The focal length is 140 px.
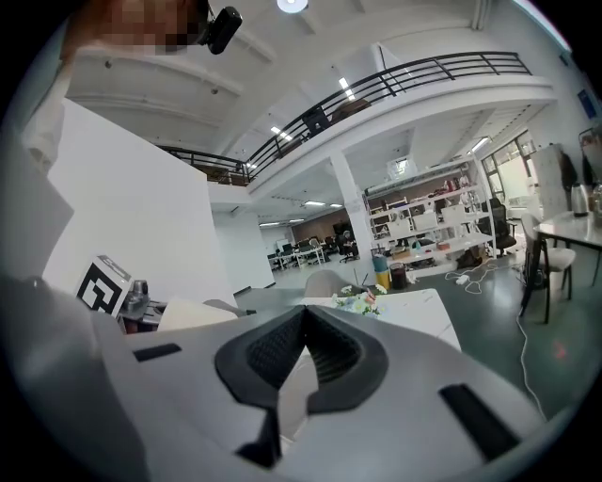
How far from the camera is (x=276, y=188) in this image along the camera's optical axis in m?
3.117

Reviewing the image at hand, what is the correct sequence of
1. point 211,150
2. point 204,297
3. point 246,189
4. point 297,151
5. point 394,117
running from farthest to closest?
point 211,150, point 246,189, point 297,151, point 394,117, point 204,297

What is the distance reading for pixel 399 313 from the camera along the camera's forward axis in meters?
0.436

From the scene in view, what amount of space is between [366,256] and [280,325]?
2347 millimetres

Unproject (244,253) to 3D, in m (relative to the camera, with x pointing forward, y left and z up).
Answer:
(4.413, 2.001, -0.550)

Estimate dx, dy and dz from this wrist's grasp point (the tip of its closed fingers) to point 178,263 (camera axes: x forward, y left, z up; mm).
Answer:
(774, 981, -151)

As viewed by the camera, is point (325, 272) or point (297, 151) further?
point (297, 151)

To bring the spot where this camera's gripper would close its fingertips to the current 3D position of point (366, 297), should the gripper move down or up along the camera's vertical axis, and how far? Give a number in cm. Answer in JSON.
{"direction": "down", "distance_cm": 10.6}

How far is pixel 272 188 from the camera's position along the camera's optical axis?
310.5 cm

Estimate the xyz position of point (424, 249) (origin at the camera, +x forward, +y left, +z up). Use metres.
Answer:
(2.017, -2.043, -0.208)

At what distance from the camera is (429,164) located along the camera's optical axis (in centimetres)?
363.1

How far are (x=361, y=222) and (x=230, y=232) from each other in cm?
386.0

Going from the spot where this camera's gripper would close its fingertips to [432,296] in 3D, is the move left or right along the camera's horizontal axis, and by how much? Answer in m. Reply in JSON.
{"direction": "right", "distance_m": 0.519}

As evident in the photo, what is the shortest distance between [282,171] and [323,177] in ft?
4.455

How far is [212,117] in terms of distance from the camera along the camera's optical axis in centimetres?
361.7

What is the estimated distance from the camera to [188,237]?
100.7cm

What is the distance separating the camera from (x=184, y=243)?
3.169 ft

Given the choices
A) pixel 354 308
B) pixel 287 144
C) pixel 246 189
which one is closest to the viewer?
pixel 354 308

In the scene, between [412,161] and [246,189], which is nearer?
[412,161]

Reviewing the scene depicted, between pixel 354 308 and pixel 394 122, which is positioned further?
pixel 394 122

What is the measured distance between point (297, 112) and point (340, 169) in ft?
15.385

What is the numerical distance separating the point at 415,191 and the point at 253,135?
24.080ft

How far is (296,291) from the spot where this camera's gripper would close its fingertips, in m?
3.467

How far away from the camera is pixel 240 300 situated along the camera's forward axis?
11.530 ft

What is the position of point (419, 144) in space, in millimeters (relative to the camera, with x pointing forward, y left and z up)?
(2465, -2680, 2180)

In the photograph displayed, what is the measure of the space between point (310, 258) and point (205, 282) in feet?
19.625

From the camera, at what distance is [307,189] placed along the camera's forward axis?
4.387 m
